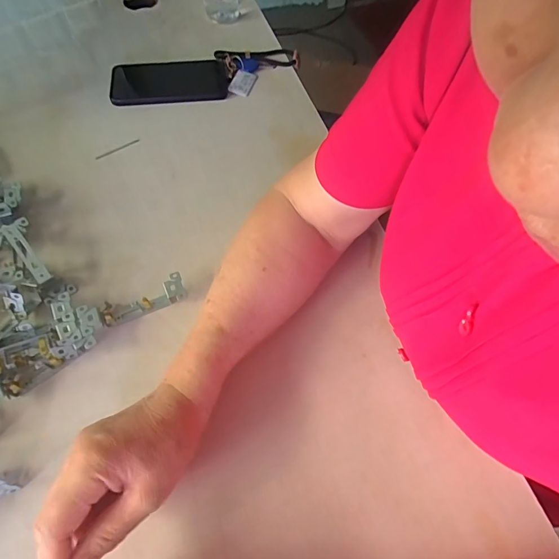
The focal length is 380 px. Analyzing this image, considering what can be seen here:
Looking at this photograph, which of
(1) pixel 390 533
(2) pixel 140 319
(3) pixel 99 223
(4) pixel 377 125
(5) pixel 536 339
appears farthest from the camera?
(3) pixel 99 223

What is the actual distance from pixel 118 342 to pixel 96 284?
0.251ft

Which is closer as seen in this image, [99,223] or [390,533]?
[390,533]

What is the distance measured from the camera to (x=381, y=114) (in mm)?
280

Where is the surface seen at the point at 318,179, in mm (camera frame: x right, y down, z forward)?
(35, -91, 343)

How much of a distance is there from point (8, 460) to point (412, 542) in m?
0.36

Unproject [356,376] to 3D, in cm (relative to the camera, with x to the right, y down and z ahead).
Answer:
(7.7, 9.7, 37.8)

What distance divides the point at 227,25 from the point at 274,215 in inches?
19.27

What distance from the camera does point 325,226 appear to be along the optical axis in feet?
1.23

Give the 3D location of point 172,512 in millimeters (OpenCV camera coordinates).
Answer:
(-90, 196, 318)

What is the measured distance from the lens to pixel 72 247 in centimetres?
44.1

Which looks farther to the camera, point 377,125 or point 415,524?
point 415,524

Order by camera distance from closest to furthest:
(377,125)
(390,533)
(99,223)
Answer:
(377,125), (390,533), (99,223)

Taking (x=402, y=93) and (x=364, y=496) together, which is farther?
(x=364, y=496)

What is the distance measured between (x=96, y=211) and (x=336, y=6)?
7.160 ft

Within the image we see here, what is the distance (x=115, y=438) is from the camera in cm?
26.7

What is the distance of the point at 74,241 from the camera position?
1.458 ft

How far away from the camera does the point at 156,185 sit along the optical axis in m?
0.49

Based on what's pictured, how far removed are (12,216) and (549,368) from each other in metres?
0.51

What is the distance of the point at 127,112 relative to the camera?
54.8 cm

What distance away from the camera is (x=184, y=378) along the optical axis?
0.31 metres

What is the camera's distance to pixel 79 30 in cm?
51.1

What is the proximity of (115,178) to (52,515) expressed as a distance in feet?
1.25
